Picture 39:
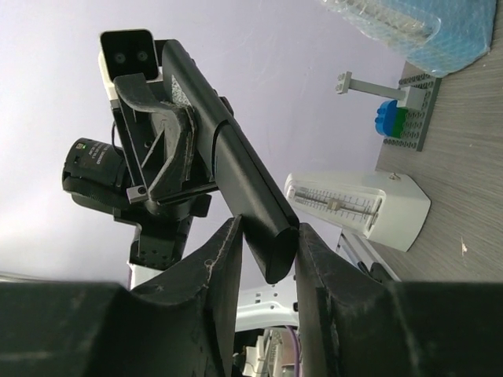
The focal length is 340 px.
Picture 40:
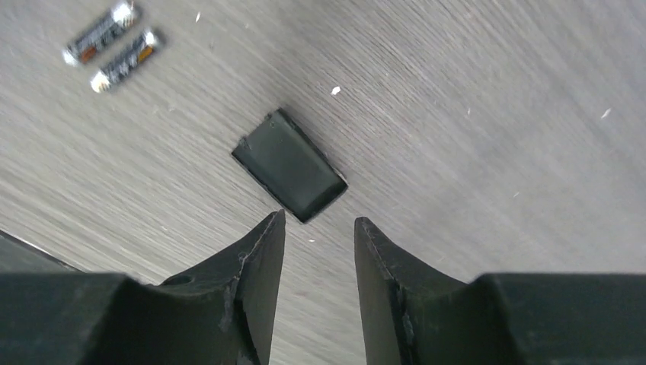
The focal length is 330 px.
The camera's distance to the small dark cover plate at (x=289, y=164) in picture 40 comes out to 0.198 m.
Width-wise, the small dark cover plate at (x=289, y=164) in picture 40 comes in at 0.041 m.
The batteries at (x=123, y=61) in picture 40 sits 0.170 m from the camera.
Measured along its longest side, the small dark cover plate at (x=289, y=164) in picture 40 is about 0.065 m.
